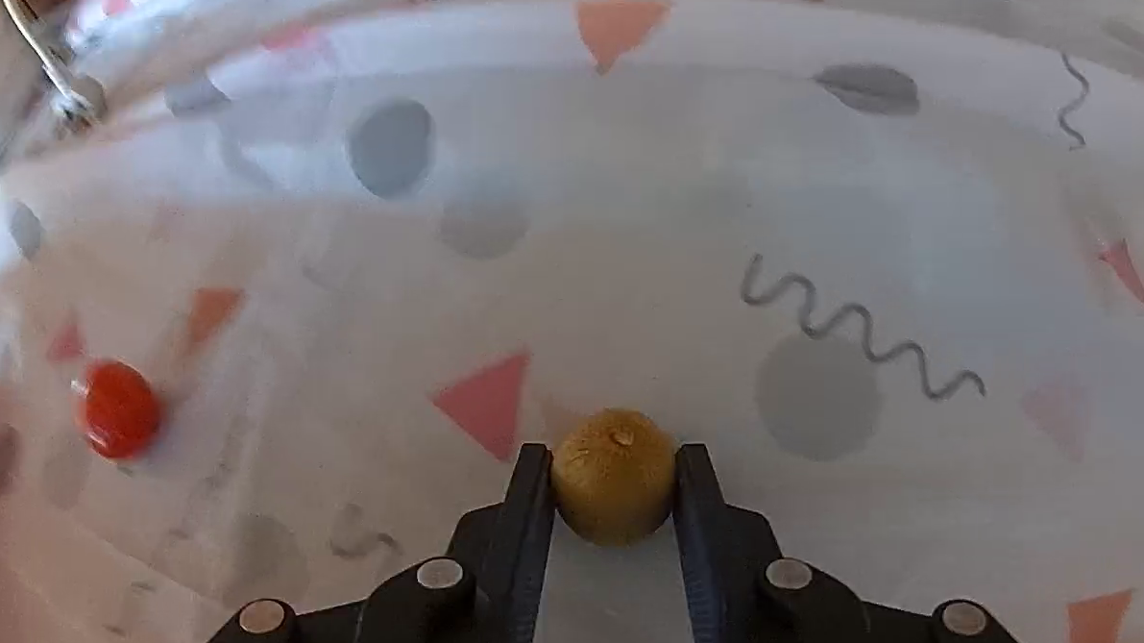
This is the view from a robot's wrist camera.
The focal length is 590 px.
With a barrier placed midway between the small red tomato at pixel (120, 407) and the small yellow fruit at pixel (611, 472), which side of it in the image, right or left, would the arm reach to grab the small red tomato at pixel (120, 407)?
left

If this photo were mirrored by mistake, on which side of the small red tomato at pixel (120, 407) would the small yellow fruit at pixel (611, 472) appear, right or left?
left

